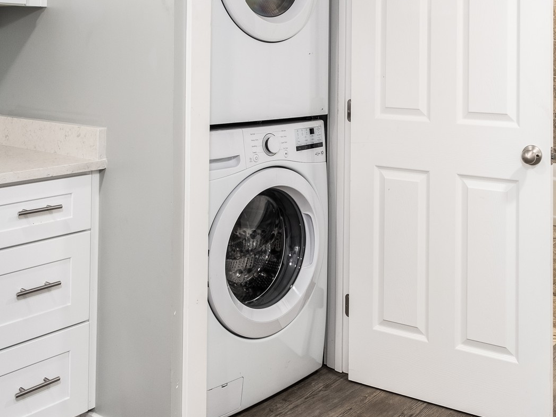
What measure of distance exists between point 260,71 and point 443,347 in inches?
45.8

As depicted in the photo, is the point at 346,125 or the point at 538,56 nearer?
the point at 538,56

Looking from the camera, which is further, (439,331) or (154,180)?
(439,331)

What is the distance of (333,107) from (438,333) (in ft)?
3.05

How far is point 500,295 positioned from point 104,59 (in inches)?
59.2

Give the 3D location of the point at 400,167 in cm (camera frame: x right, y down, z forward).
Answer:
(44, -15, 256)

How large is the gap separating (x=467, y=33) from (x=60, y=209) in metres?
1.43

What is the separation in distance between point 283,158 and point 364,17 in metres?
0.60

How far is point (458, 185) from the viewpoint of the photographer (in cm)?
243

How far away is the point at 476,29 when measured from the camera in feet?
7.64

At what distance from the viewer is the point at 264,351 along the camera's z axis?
259cm

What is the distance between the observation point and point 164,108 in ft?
6.74

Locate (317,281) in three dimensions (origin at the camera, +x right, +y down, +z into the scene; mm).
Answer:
(157, 279, 2781)

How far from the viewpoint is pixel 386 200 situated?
2.62m

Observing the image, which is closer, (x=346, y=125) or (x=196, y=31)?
(x=196, y=31)

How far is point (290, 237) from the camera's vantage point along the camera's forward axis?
274cm

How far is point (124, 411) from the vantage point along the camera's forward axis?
7.54ft

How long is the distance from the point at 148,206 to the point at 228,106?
0.45 m

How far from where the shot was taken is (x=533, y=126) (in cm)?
225

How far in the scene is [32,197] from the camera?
2116 mm

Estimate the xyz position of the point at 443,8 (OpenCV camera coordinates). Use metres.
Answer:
(0.56, -0.68, 2.38)
